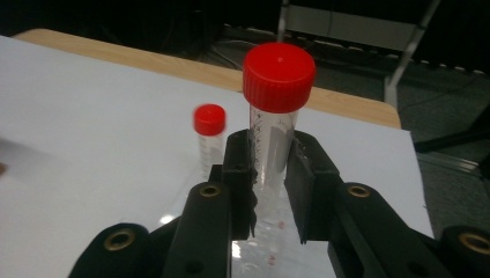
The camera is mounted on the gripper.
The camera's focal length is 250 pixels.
(1) Edge to edge, how wide is the red cap at pixel (277,64)?
Solution: 0.6 inches
(2) How far from the camera would you say the red cap at pixel (277,64) is?
[A] 1.4 inches
[B] 2.3 inches
Solution: B
